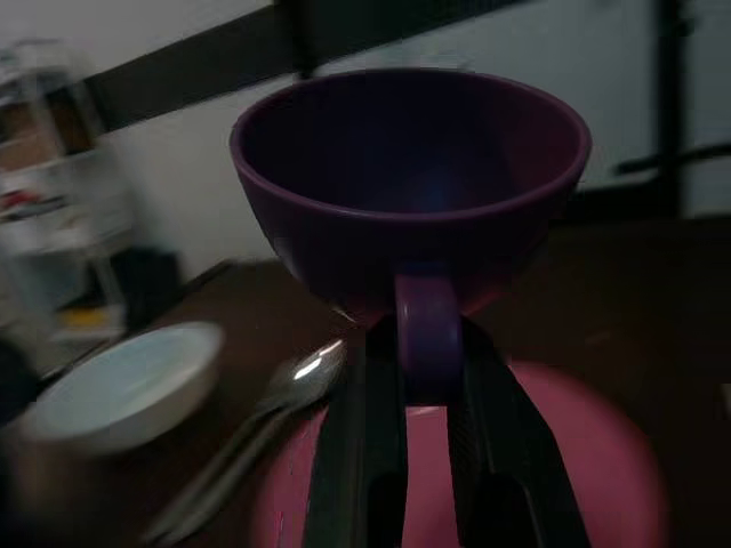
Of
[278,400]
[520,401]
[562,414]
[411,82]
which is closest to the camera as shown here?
[520,401]

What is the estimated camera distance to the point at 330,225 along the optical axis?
0.09 meters

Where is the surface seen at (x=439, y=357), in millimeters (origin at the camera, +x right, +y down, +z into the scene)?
(13, 15, 80)

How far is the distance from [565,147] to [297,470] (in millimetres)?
237

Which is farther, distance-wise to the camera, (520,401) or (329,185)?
(329,185)

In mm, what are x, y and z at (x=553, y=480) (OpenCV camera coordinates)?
(26, 30, 64)

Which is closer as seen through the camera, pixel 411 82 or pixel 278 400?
pixel 411 82

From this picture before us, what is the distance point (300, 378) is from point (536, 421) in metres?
0.35

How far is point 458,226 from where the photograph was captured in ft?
0.29

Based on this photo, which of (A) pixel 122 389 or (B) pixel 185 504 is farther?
(A) pixel 122 389

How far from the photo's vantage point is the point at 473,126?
0.15 m

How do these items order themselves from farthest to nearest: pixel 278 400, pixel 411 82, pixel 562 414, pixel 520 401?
pixel 278 400 > pixel 562 414 > pixel 411 82 > pixel 520 401

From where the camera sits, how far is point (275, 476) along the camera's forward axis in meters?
0.28

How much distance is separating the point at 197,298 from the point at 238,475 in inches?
17.22

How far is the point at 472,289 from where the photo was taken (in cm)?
10.8

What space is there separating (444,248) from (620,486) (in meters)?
0.20

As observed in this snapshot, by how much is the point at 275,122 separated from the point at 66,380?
398 millimetres

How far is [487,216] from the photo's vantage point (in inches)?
3.49

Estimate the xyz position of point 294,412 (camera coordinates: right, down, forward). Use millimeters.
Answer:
(-57, 116, 370)

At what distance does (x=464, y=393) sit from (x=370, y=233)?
0.03m

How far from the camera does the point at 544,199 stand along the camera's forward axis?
0.09 metres

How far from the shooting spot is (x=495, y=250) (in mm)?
97

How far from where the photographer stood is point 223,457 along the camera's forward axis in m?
0.34
